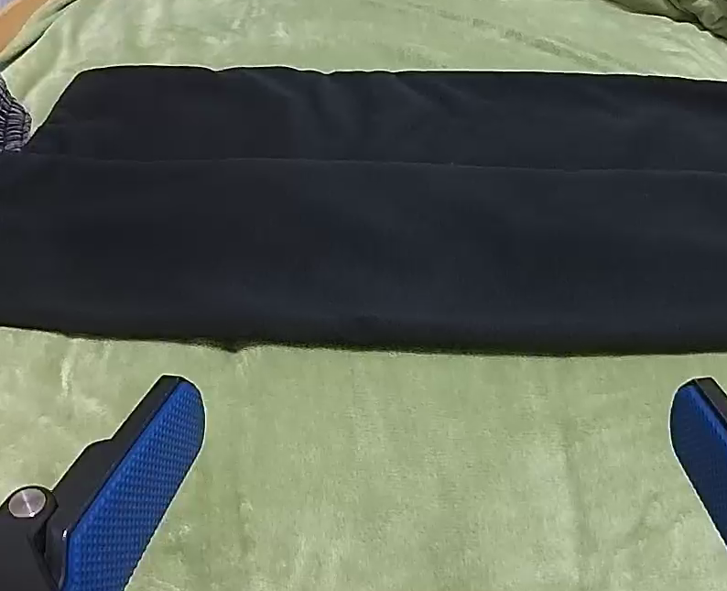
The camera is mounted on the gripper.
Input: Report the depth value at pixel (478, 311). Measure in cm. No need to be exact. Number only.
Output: 32
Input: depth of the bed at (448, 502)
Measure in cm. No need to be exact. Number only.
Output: 26
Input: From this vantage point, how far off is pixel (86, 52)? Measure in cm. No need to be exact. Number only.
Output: 58
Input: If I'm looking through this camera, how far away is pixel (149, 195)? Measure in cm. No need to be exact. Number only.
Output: 37
